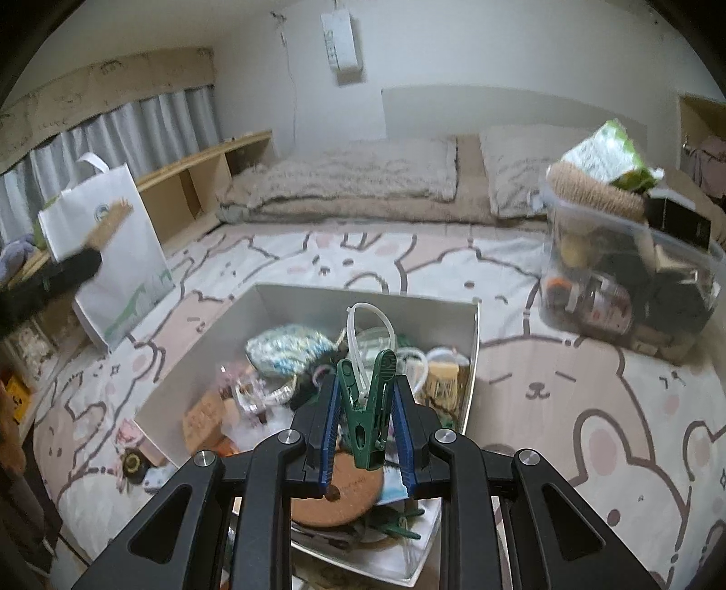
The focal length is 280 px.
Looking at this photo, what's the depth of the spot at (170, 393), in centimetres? approx. 26.1 cm
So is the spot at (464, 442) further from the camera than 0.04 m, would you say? yes
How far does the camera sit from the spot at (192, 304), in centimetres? approx. 56.4 cm
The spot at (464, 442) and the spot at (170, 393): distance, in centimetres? approx. 32.5 cm
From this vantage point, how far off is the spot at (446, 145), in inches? approx. 32.3 in
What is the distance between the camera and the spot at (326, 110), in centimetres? approx. 97.7 cm
